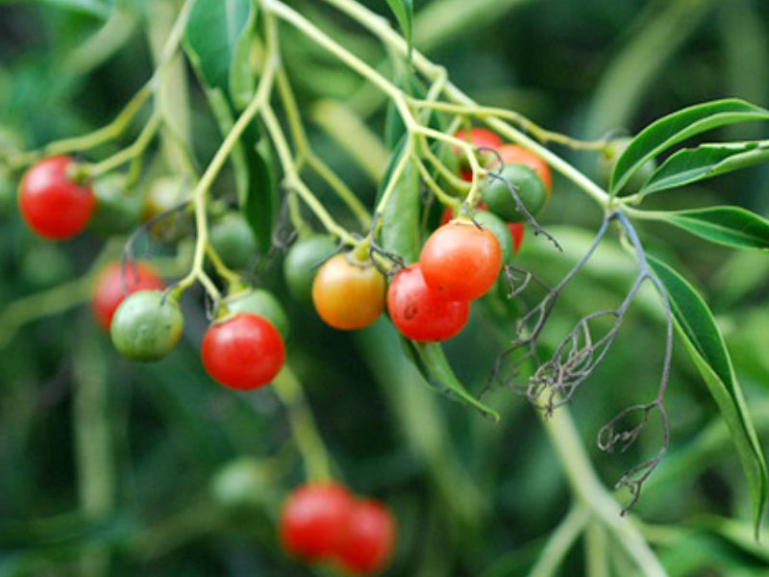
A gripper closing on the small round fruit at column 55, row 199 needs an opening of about 0.9 centimeters.
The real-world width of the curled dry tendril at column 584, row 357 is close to 2.1 centimeters.
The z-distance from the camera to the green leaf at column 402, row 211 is 17.1 centimeters.
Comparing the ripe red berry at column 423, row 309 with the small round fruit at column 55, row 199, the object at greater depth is the small round fruit.
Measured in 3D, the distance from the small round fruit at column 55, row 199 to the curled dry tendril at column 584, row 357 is 7.3 centimeters.
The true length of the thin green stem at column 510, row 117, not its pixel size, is 2.3 centimeters.
